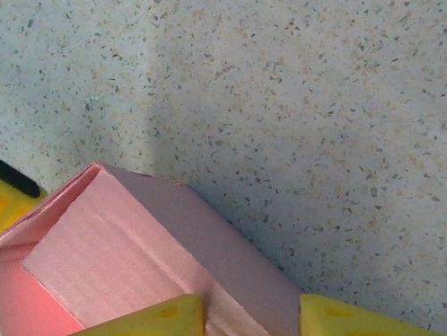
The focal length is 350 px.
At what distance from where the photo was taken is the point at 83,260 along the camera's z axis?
0.110 meters

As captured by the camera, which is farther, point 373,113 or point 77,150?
point 77,150

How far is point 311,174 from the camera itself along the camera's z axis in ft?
0.584

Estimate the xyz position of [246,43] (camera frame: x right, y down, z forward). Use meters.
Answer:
(0.012, -0.065, 0.185)

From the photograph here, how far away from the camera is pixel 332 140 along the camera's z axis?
17.4cm

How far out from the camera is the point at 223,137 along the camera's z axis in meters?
0.191

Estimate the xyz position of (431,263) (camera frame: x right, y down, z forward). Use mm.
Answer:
(102, 47, 163)

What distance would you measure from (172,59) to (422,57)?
126 millimetres

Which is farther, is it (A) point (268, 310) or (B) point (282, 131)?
(B) point (282, 131)

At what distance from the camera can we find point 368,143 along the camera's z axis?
0.169m

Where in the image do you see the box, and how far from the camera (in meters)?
(117,250), 0.107 meters

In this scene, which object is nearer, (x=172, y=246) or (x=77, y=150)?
(x=172, y=246)

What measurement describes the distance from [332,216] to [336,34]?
9.1cm

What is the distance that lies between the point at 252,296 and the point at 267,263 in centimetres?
6.8

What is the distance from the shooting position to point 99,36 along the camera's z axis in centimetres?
21.0

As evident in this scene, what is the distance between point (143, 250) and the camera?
0.105 metres

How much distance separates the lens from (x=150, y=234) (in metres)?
0.106

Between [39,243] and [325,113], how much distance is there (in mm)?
136
